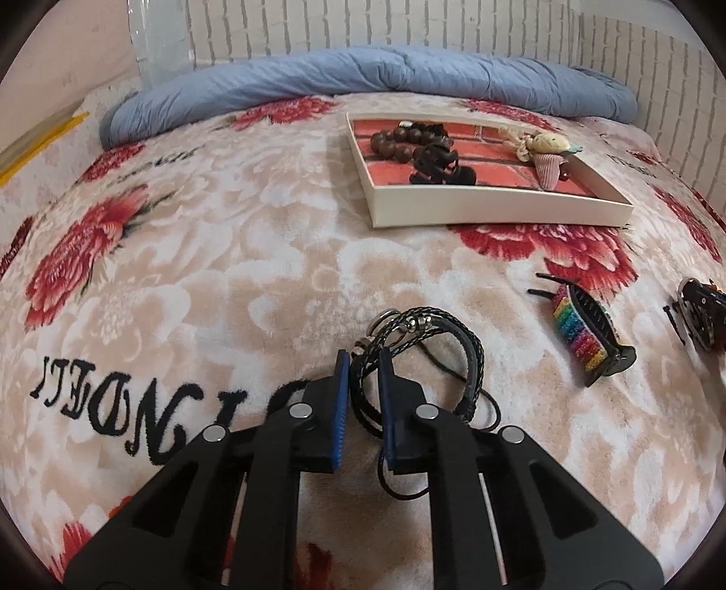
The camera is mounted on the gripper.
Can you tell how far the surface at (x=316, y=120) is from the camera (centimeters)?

43.7 cm

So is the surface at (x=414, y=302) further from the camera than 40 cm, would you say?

no

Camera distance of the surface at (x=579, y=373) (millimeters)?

123 mm

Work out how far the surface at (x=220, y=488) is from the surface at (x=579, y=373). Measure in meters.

0.178 m

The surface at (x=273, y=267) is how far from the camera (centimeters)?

18.3 cm

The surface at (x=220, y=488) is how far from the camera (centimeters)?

4.9 cm

